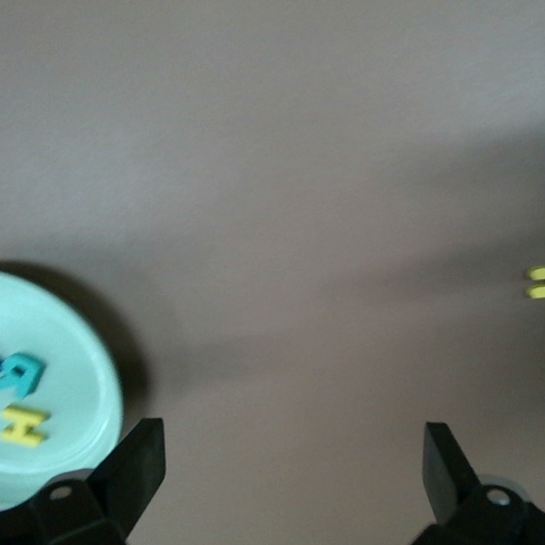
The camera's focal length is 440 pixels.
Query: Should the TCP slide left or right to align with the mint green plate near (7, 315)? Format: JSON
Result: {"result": "left"}
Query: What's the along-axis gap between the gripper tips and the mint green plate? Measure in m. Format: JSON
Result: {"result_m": 0.172}
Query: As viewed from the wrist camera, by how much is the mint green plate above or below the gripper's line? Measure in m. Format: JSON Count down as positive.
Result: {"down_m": -0.018}
